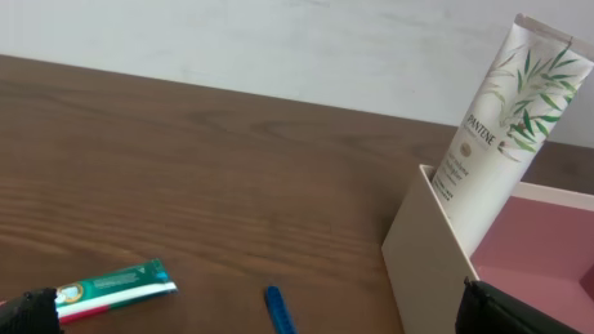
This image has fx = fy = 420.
In the photo, does the tube at column 544, row 62 appear to the left of the hand? (Y/N)
Answer:
N
How much farther forward along the approach axis is the tube at column 544, row 62 than the fingertips?
Answer:
Approximately 0.164 m
What vertical jog, in the gripper's frame, puts the fingertips in line with the tube at column 544, row 62?
Answer:
Up 0.018 m
